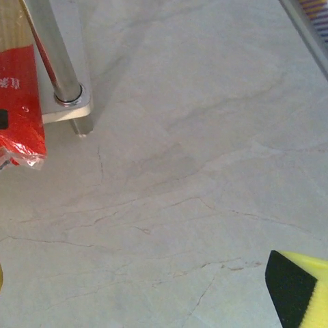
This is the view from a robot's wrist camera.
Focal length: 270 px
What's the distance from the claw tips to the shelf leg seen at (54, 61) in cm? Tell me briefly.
The straight-line distance between the gripper tips and the shelf leg seen at (54, 61) is 17.6cm.
